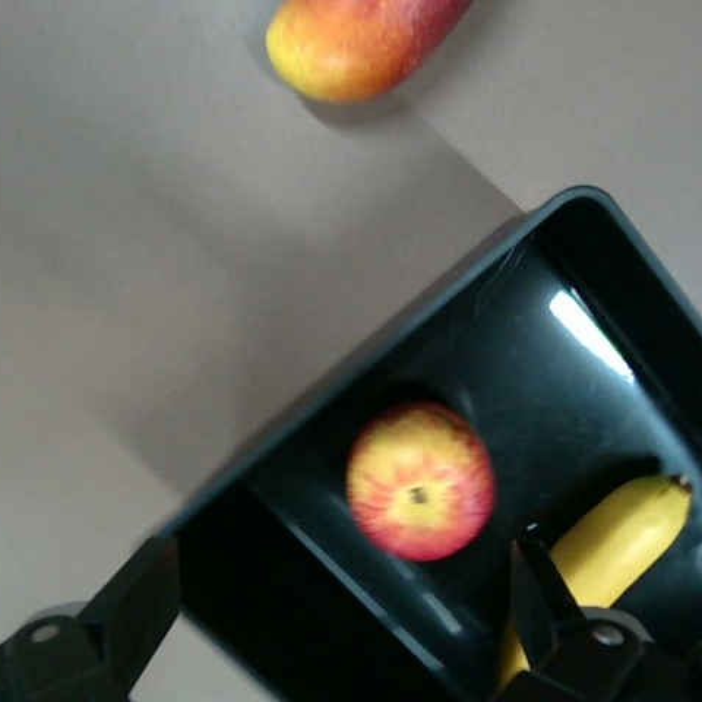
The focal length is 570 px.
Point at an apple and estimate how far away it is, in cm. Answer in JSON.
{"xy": [420, 468], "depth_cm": 25.5}
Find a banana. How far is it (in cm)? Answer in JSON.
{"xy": [620, 537], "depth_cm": 29.7}
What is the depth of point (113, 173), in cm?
29.7
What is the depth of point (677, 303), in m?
0.210
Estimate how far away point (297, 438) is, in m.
0.330
